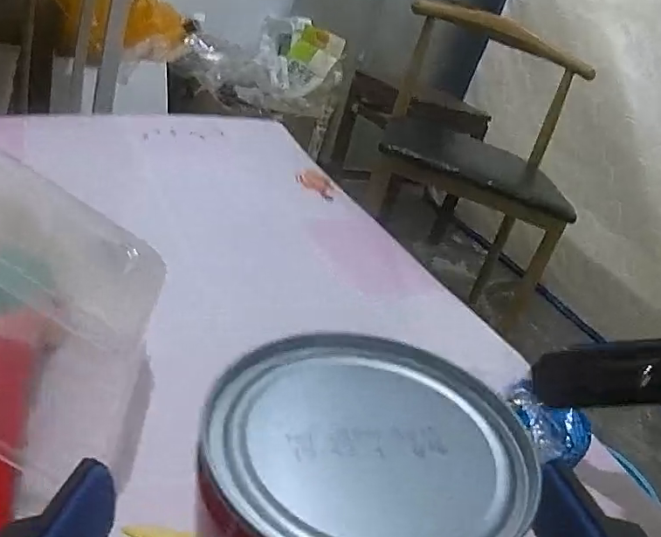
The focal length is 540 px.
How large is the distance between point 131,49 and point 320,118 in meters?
0.64

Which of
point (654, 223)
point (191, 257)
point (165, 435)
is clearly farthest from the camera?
point (654, 223)

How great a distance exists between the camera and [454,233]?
1785mm

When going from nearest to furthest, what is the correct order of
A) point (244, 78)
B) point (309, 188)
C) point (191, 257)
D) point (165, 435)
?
point (165, 435) < point (191, 257) < point (309, 188) < point (244, 78)

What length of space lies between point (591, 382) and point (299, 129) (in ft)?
4.82

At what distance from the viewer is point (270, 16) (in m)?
2.10

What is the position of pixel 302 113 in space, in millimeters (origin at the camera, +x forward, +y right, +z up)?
(1547, -80, 459)

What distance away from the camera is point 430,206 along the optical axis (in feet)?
6.26

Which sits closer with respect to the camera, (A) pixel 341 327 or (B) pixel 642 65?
(A) pixel 341 327

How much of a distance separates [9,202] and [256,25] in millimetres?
2200

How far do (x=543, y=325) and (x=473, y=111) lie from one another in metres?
0.63

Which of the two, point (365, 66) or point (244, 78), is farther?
point (365, 66)

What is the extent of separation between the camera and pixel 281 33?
204.8 centimetres

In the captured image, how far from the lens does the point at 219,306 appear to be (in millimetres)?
274

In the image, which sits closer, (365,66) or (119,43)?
(119,43)

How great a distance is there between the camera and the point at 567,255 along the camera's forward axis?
1.50 m

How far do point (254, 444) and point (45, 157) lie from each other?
1.251 feet

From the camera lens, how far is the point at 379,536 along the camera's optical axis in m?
0.07

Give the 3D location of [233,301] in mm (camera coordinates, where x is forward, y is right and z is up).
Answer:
(283, -52, -17)

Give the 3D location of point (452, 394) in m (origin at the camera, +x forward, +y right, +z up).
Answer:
(0.106, 0.025, -0.025)

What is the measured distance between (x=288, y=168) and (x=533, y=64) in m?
1.46

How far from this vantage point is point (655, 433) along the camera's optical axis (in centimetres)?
110.1

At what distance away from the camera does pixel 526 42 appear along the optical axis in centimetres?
110.1
